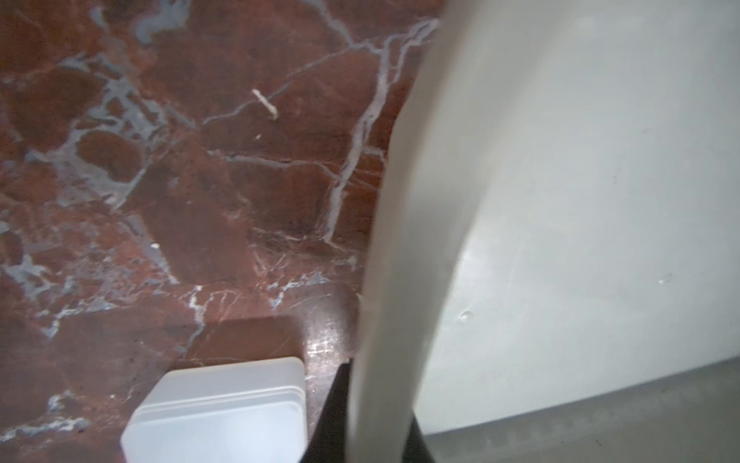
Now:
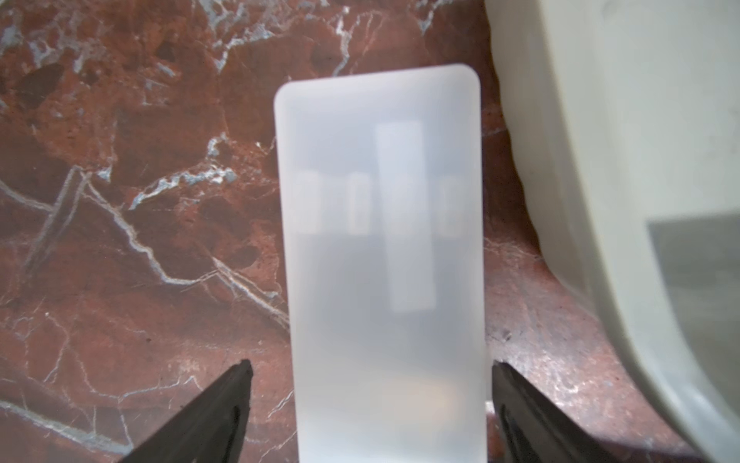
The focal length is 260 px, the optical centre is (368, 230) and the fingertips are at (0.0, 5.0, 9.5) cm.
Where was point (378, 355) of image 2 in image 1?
out of view
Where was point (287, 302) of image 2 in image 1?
out of view
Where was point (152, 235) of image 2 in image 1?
out of view
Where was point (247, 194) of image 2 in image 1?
[105, 435]
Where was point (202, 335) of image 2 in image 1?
out of view
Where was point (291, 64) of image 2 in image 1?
[142, 331]
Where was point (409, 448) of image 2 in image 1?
out of view
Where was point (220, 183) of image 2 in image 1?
[71, 430]
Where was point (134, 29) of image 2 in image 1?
out of view
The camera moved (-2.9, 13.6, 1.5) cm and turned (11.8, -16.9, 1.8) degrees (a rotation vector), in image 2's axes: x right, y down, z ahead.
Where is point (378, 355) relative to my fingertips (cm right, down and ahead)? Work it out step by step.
In image 1: out of view, so can't triangulate
Depth by eye ≈ 11.5 cm
Right of the camera ≈ 0.5 cm
Down from the camera ≈ 5.2 cm
Offset = (right, down, depth) − fingertips = (0.5, 5.2, 11.5) − (0.0, 5.0, 9.5) = (0.5, 0.2, 2.0) cm
Between the fingers? no
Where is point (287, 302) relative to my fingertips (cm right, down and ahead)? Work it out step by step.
In image 1: out of view, so can't triangulate
Depth by eye ≈ 11.8 cm
Right of the camera ≈ -3.7 cm
Down from the camera ≈ 3.1 cm
Offset = (right, down, depth) − fingertips = (-3.7, 3.1, 11.8) − (0.0, 5.0, 9.5) = (-3.7, -1.9, 2.3) cm
Between the fingers? no
